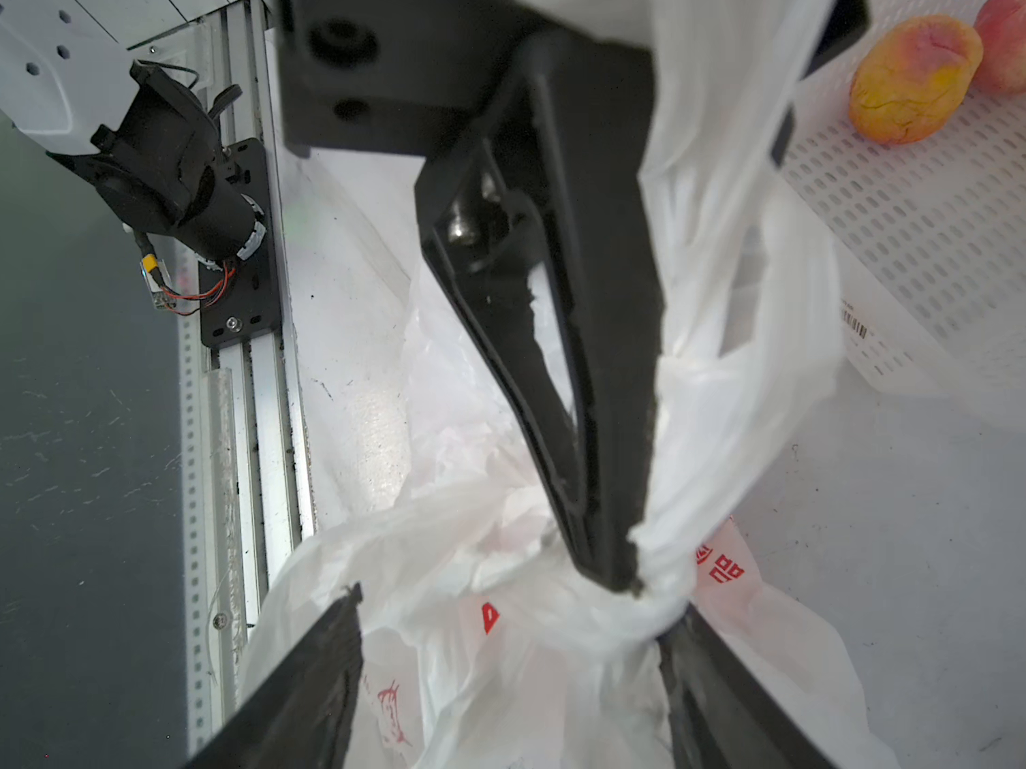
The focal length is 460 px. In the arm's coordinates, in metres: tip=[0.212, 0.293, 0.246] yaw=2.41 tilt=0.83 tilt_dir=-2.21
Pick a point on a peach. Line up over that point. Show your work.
Peach: pixel (915, 70)
Going straight down, the gripper lands at: (540, 570)
Gap right in the image ≈ 0.262 m
Gap up in the image ≈ 0.301 m
Image right, in the arm's axes = (cos(yaw), sin(yaw)) = (cos(2.41), sin(2.41)) = (-0.744, 0.668)
Image up, in the arm's axes = (-sin(yaw), cos(yaw)) = (-0.668, -0.744)
Move = gap right · image right + gap up · image up = 0.262 · (-0.744, 0.668) + 0.301 · (-0.668, -0.744) = (-0.396, -0.049) m
Target = tip + move = (0.212, 0.293) + (-0.396, -0.049) = (-0.184, 0.244) m
Length of the move = √((-0.396)² + (-0.049)²) = 0.399 m
Lined up before moving (within 0.02 m)? 0.399 ≥ 0.02, so no
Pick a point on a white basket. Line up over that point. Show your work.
White basket: pixel (1011, 252)
Going straight down, the gripper lands at: (540, 570)
Gap right in the image ≈ 0.342 m
Gap up in the image ≈ 0.203 m
Image right, in the arm's axes = (cos(yaw), sin(yaw)) = (cos(2.41), sin(2.41)) = (-0.744, 0.668)
Image up, in the arm's axes = (-sin(yaw), cos(yaw)) = (-0.668, -0.744)
Move = gap right · image right + gap up · image up = 0.342 · (-0.744, 0.668) + 0.203 · (-0.668, -0.744) = (-0.390, 0.077) m
Target = tip + move = (0.212, 0.293) + (-0.390, 0.077) = (-0.178, 0.370) m
Length of the move = √((-0.390)² + 0.077²) = 0.398 m
Lined up before moving (within 0.02 m)? 0.398 ≥ 0.02, so no
